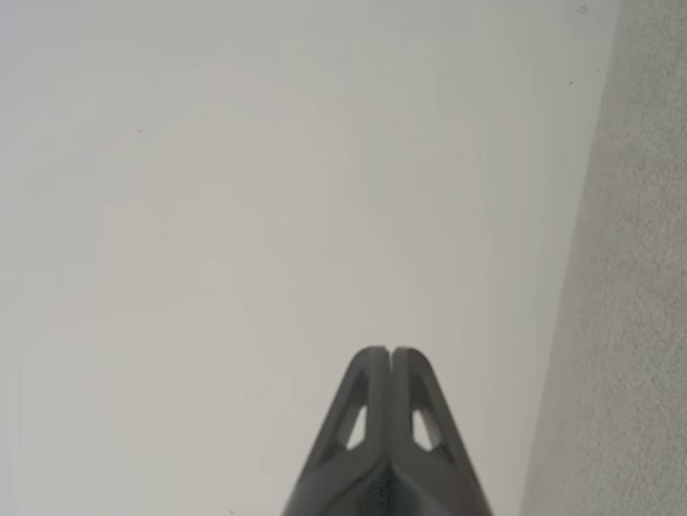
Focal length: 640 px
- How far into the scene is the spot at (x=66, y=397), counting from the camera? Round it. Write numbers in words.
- Sixty-six centimetres.
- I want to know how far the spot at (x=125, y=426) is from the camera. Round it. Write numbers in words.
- Sixty-eight centimetres.
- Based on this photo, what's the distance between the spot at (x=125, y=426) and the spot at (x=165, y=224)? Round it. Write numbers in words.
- Twenty-three centimetres.
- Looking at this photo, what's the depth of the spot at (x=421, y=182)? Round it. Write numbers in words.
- Fifty-seven centimetres.
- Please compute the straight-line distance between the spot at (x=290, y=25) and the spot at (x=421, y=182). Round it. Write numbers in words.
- Seventeen centimetres.
